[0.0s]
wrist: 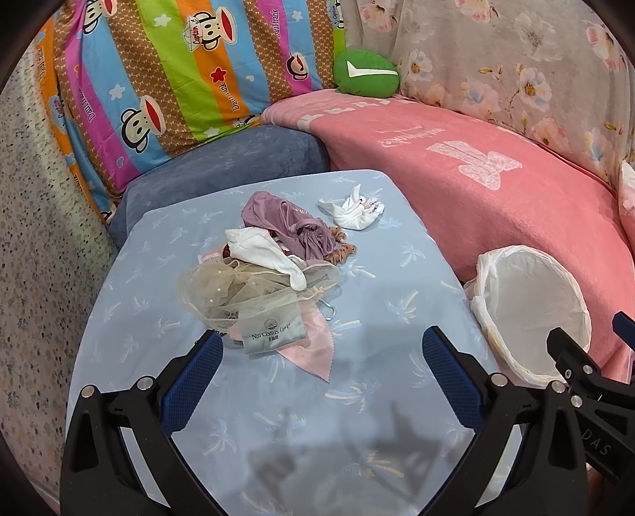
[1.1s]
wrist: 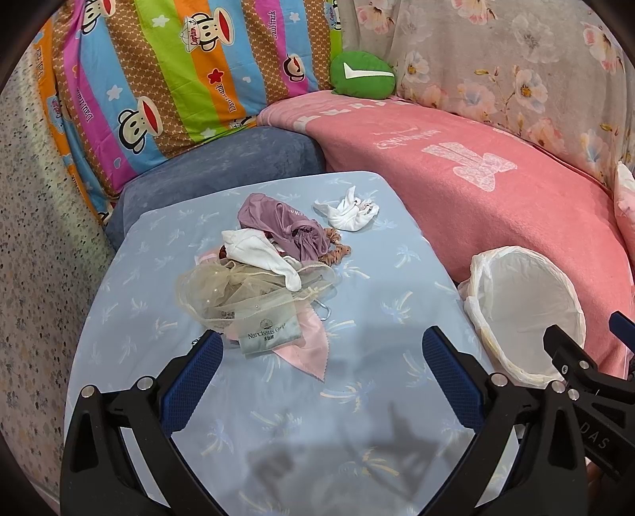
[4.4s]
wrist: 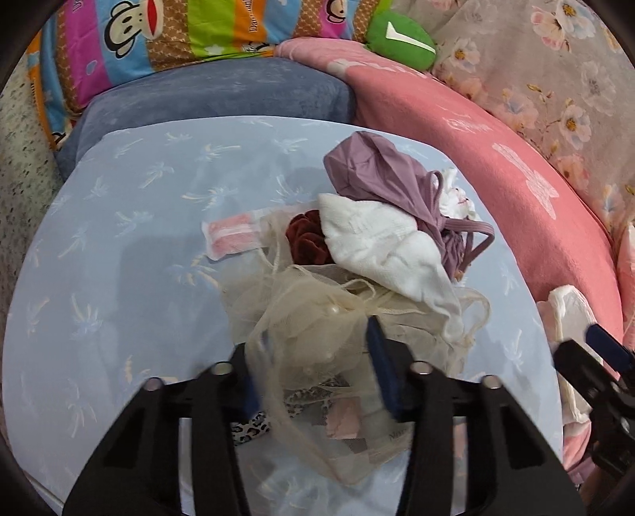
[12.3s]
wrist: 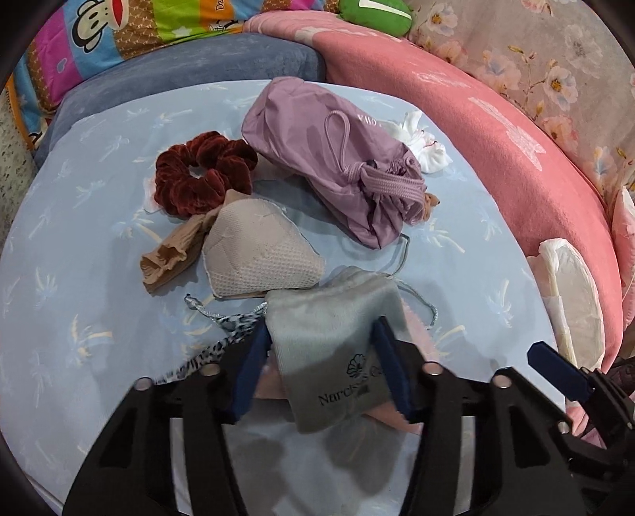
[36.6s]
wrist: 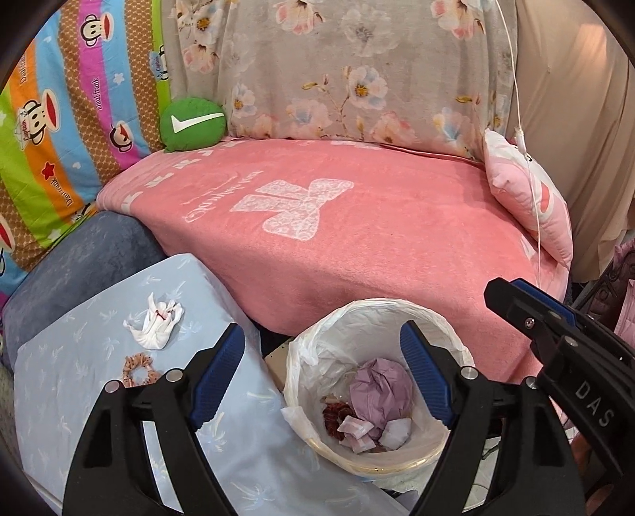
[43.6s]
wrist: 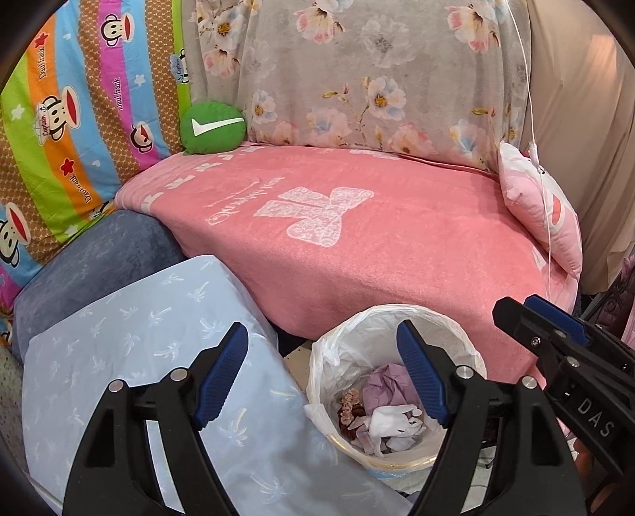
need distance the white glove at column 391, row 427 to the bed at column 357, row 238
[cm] 36.1
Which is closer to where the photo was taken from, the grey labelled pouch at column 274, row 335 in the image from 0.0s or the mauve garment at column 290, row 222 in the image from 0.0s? grey labelled pouch
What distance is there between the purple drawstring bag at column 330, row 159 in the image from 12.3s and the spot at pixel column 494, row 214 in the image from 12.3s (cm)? 24.0
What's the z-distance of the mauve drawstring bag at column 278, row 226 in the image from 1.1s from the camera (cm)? 32.2
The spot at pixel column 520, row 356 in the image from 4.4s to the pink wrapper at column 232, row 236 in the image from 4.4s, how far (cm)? 31.9
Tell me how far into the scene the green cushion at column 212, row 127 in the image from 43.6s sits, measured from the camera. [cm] 99.1
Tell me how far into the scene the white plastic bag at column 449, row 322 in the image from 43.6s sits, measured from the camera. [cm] 33.3
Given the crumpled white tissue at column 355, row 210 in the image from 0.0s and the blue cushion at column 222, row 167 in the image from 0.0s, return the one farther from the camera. blue cushion
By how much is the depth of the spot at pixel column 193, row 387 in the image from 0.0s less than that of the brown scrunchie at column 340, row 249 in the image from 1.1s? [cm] 28.8
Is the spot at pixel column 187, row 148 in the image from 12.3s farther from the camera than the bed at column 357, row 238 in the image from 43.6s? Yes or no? no
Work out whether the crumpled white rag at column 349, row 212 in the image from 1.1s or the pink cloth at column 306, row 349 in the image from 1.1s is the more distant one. crumpled white rag
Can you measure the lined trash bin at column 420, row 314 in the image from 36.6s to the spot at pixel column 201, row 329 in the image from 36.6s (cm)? 33.5
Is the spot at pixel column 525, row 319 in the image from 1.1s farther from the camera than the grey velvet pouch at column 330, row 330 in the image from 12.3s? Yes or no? yes
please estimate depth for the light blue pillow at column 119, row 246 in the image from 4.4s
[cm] 16.7
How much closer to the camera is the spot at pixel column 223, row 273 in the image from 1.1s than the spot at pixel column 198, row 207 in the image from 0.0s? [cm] 23.5
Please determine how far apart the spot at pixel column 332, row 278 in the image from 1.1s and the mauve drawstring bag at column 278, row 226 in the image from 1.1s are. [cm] 10.4
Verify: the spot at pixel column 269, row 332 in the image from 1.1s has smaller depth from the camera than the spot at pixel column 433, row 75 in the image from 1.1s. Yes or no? yes
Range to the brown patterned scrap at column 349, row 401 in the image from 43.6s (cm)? 43.2
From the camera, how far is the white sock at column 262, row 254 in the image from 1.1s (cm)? 29.2
